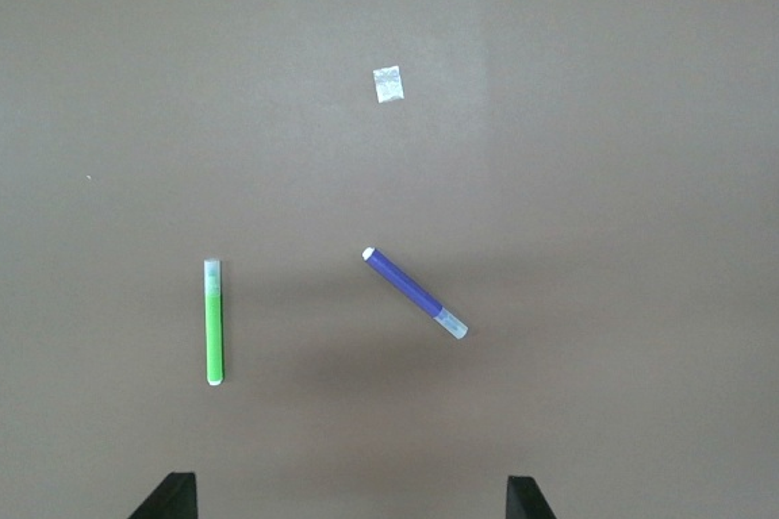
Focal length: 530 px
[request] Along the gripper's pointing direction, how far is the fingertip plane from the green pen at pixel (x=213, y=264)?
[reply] 364 mm.
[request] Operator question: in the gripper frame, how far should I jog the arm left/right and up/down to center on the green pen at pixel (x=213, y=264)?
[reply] 164 mm to the left; 56 mm up.
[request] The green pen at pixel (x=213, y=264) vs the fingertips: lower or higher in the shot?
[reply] Higher.
